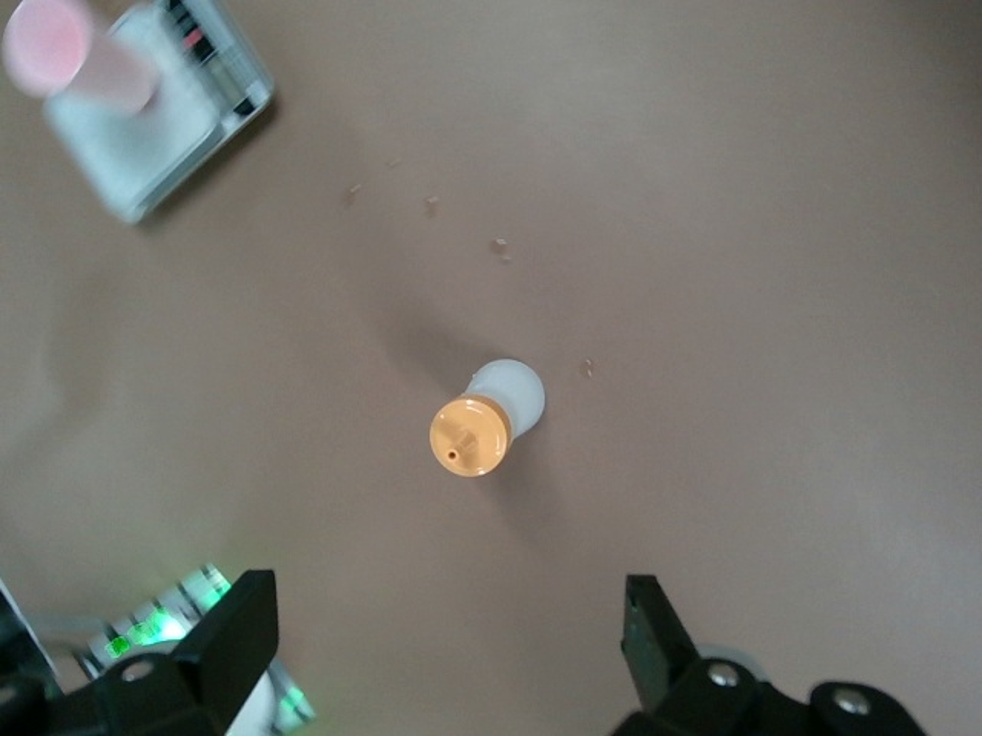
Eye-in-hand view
How far is the sauce bottle at pixel [484, 422] from the end of the gripper fingers?
A. 228 mm B. 388 mm
-> A.
